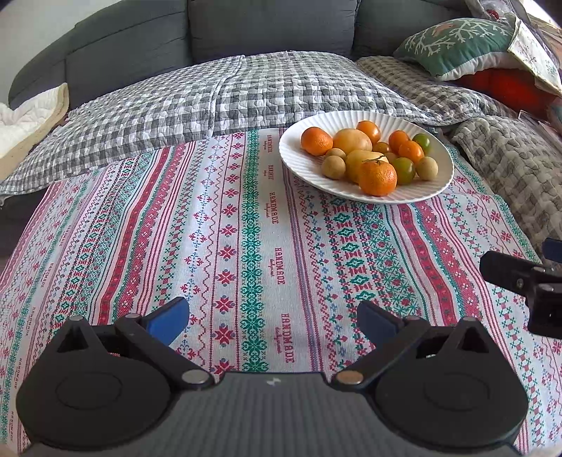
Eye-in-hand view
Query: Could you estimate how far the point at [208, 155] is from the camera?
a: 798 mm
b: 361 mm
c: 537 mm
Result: b: 361 mm
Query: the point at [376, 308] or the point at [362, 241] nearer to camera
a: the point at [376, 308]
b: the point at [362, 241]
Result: a: the point at [376, 308]
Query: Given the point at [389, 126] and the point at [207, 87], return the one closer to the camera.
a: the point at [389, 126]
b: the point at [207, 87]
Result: a: the point at [389, 126]
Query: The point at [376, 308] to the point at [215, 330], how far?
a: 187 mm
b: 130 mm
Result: b: 130 mm
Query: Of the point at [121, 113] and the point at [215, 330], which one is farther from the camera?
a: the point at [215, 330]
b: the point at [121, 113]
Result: b: the point at [121, 113]
